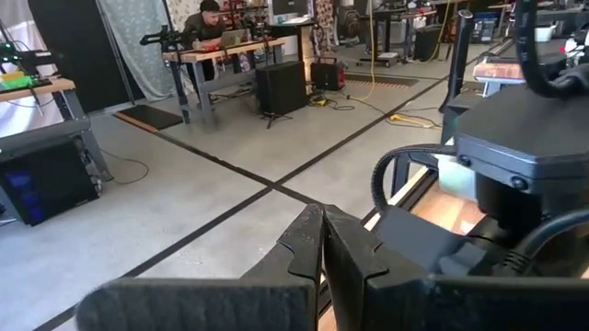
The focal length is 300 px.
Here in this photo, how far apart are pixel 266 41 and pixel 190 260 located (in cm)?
289.1

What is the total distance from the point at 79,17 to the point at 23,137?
2752mm

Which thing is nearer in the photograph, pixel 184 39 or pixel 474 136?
pixel 474 136

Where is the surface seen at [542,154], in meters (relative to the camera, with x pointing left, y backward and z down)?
(-0.102, -0.123, -0.006)

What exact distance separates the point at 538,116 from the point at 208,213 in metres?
2.04

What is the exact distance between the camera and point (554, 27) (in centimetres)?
189.5

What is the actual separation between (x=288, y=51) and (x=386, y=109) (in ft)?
5.36

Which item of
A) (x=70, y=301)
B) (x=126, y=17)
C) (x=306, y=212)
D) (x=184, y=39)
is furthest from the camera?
(x=126, y=17)

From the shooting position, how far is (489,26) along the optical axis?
202.34 inches

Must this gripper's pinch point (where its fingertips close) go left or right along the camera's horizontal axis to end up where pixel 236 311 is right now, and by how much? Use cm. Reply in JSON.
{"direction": "left", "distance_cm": 1.7}

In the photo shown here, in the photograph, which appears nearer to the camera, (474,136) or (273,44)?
(474,136)

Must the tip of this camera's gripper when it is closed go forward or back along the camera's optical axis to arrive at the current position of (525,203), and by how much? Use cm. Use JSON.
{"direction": "forward", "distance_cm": 3.7}

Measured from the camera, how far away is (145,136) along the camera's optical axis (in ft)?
11.37

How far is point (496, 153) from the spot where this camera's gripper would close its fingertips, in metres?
0.09

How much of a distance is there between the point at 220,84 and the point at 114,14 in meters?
2.13

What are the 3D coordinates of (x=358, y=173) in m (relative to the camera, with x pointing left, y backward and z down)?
(-0.479, -2.312, 0.039)

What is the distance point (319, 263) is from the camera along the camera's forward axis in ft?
0.22

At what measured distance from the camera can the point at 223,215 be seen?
6.516ft

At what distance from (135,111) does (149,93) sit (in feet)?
1.33

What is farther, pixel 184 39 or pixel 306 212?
pixel 184 39

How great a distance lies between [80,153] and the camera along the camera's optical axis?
2.29 m

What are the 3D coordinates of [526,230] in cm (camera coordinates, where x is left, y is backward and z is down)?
(-12.1, -15.5, 3.3)

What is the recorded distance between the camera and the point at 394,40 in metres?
5.79

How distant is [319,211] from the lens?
98mm

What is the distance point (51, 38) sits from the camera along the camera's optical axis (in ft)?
12.36

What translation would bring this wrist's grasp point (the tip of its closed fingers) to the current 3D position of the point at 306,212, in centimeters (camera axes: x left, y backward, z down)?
(0.7, 1.3, -0.5)

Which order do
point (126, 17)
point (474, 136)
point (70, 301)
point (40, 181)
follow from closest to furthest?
1. point (474, 136)
2. point (70, 301)
3. point (40, 181)
4. point (126, 17)
